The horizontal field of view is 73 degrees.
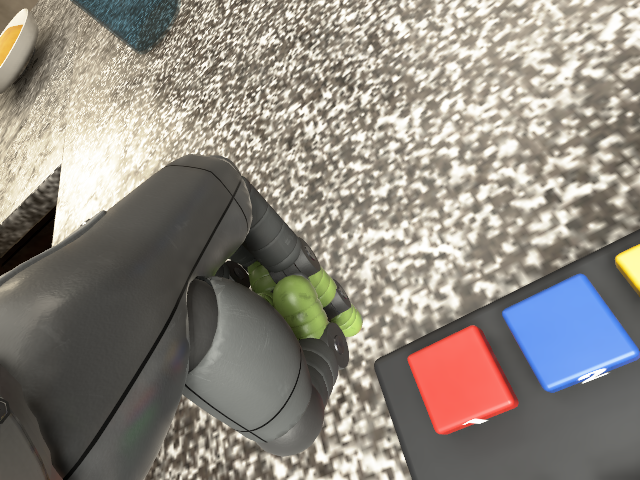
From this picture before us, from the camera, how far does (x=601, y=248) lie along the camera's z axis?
0.743 ft

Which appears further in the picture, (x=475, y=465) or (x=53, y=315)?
(x=475, y=465)

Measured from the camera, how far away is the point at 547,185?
0.865ft

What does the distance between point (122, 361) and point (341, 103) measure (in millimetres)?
360

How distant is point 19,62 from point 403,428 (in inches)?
52.93

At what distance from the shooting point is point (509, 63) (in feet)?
1.017

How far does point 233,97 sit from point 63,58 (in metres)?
0.801

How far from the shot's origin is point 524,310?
21.9 cm

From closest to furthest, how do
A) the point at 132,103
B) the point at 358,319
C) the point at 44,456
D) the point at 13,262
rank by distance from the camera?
the point at 44,456
the point at 358,319
the point at 132,103
the point at 13,262

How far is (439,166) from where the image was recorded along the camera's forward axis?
1.027ft

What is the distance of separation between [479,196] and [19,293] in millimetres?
268

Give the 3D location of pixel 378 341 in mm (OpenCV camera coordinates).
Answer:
(40, 69, 292)

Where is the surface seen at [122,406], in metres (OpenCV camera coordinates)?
(-0.032, 0.027, 0.071)

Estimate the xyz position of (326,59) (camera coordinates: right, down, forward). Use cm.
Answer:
(0.7, -18.2, 43.4)

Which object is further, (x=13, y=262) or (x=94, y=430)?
(x=13, y=262)

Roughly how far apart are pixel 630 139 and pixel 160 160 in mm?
499

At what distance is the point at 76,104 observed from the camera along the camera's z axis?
2.752 ft

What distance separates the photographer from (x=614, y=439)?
0.194 meters

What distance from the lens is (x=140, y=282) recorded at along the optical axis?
8.4 cm

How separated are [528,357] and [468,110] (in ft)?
0.607

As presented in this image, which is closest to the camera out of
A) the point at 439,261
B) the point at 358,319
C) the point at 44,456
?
the point at 44,456

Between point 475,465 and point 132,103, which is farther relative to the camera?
point 132,103

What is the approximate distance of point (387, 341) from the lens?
0.944ft
